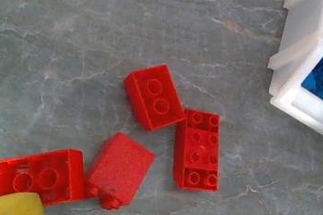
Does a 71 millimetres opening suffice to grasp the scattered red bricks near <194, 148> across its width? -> Yep
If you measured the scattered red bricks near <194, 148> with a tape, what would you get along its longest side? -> 61 millimetres
